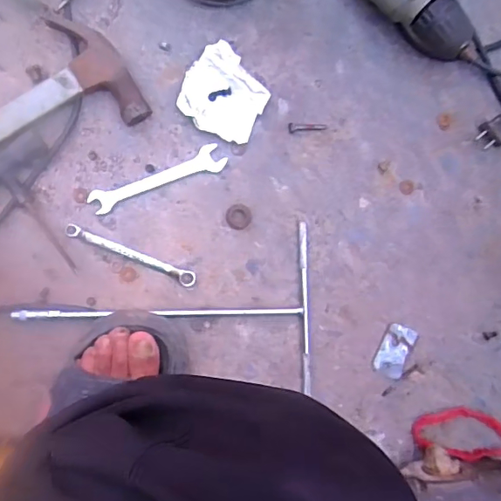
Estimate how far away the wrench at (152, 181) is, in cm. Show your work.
Edges: (95, 212), (227, 158)
Physical size across the view: about 14.4 cm
Size in pixels = sqrt((227 - 95)^2 + (212 - 158)^2) = 143 px
Focal length: about 510 px
Depth = focal length * physical size / size in pixels = 510 * 14.4 / 143 = 51.4 cm
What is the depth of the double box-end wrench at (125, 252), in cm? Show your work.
Edges: (66, 225), (196, 282)
Physical size across the view: about 14.2 cm
Size in pixels = sqrt((196 - 66)^2 + (282 - 225)^2) = 142 px
Depth = focal length * physical size / size in pixels = 510 * 14.2 / 142 = 51.0 cm
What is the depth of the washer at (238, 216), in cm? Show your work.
Edges: (225, 216), (252, 216)
Physical size across the view: about 2.8 cm
Size in pixels = 252 - 225 = 27 px
Depth = focal length * physical size / size in pixels = 510 * 2.8 / 27 = 52.9 cm
